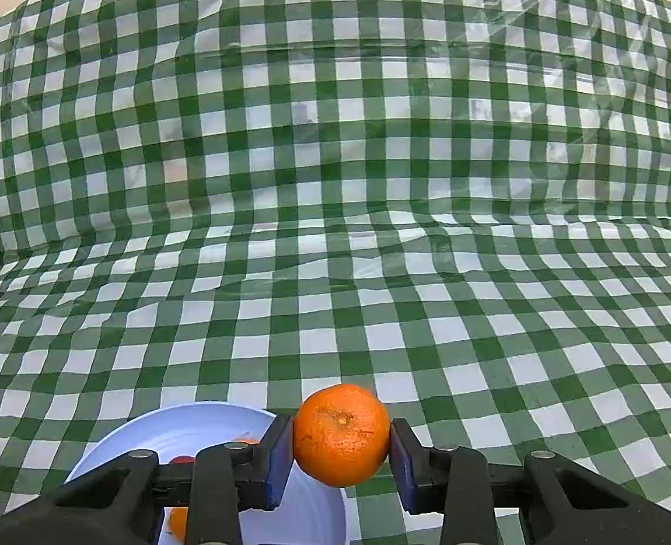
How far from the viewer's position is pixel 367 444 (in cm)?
12.0

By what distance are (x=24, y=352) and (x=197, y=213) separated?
0.299m

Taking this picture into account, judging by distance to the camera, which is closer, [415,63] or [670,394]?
[670,394]

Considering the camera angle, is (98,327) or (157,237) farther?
(157,237)

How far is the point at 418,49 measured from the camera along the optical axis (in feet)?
1.745

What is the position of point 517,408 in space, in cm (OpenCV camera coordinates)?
(14.6, 10.6, 31.6)

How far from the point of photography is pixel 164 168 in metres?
0.561

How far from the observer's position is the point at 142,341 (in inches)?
15.67

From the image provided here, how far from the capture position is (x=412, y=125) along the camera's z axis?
564mm

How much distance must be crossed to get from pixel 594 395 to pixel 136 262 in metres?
0.533

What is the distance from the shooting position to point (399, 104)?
554 millimetres

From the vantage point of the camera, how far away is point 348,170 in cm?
58.6

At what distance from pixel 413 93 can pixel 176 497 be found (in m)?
0.569

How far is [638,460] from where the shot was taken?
9.89 inches

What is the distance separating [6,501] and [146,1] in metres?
0.604

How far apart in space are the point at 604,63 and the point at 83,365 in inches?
31.82

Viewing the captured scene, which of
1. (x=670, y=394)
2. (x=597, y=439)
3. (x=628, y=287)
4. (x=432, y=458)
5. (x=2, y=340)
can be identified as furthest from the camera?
(x=628, y=287)

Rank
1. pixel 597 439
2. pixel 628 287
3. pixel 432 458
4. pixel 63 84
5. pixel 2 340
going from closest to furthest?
pixel 432 458, pixel 597 439, pixel 2 340, pixel 628 287, pixel 63 84

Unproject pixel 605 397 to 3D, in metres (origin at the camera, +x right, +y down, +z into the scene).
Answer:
(0.232, 0.101, 0.311)

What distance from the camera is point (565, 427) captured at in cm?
29.3

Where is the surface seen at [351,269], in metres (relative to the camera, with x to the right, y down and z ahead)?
(0.018, -0.003, 0.483)

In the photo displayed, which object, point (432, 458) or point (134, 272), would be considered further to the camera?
point (134, 272)

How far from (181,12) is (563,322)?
60.3 centimetres
